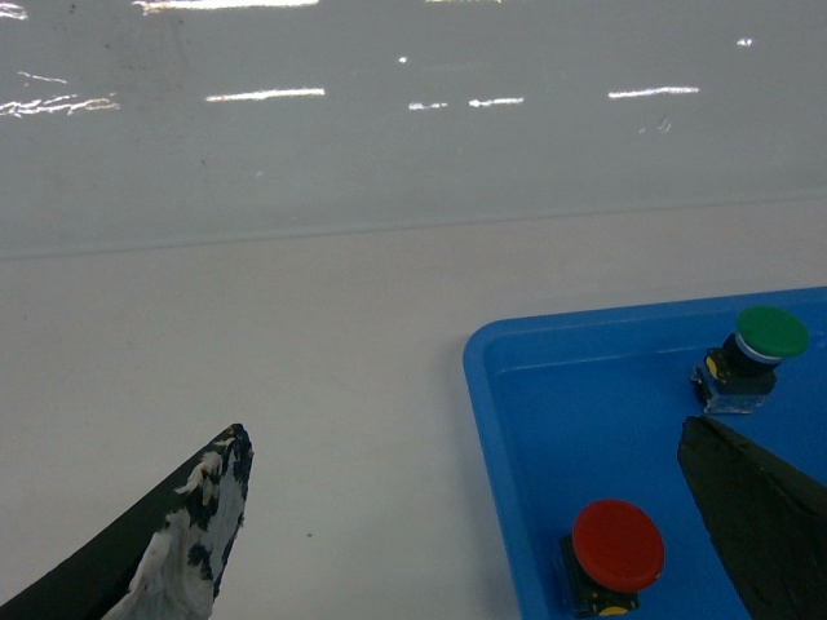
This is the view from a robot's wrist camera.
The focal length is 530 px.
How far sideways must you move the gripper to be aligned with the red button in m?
0.073 right
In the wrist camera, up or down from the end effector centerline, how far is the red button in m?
0.123 down
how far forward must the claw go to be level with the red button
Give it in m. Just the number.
0.072
